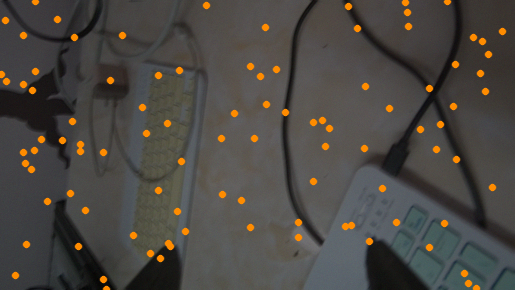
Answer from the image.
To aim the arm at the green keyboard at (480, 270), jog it eleven centimetres to the right and five centimetres down.
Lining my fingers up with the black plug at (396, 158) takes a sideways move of eight centimetres to the right.
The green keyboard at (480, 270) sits fourteen centimetres from the camera.
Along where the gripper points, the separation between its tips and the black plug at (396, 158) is eight centimetres.
